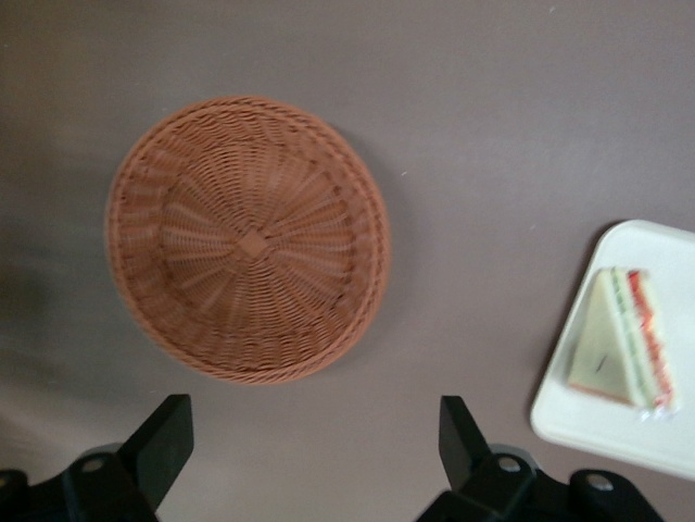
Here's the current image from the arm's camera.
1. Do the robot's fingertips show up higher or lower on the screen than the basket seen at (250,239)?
lower
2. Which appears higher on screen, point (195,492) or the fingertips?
the fingertips
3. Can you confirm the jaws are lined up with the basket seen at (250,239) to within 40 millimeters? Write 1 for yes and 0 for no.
0
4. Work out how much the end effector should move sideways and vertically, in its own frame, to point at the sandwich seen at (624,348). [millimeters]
right by 281 millimeters and down by 67 millimeters
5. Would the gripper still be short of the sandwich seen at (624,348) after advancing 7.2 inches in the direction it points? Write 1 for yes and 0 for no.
1
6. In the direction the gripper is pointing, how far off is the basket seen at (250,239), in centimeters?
30.7 centimeters
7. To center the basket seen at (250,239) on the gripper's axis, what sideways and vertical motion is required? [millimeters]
left by 96 millimeters and up by 31 millimeters
